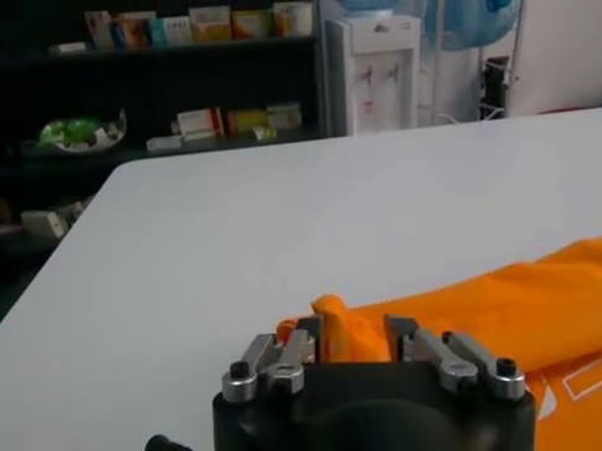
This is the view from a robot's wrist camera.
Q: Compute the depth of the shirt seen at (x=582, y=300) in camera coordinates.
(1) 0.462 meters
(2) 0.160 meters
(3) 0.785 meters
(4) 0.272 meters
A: (4) 0.272 meters
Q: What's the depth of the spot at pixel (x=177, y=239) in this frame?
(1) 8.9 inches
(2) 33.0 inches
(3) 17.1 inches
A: (3) 17.1 inches
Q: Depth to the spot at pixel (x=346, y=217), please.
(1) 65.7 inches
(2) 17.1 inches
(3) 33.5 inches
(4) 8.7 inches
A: (2) 17.1 inches
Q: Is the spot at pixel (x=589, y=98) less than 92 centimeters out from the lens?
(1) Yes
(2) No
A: (2) No
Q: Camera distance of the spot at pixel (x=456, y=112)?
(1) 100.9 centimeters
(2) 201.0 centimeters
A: (2) 201.0 centimeters
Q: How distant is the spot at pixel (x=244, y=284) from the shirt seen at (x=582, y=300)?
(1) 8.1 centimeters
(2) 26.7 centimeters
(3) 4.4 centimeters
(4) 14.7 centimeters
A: (2) 26.7 centimeters
